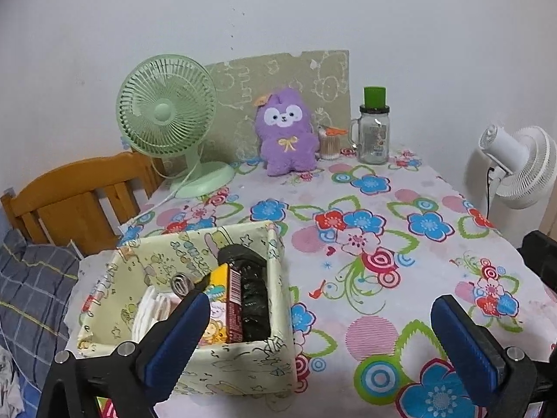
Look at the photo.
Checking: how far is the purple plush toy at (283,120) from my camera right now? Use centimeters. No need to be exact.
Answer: 60 cm
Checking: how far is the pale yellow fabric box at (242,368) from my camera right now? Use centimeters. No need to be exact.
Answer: 17 cm
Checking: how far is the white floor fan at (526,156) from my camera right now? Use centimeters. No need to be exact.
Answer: 62 cm
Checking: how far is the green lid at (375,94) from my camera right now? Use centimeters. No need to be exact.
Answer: 56 cm
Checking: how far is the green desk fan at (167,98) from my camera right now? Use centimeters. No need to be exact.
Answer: 41 cm
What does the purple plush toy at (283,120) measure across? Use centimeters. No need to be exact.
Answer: 13 cm
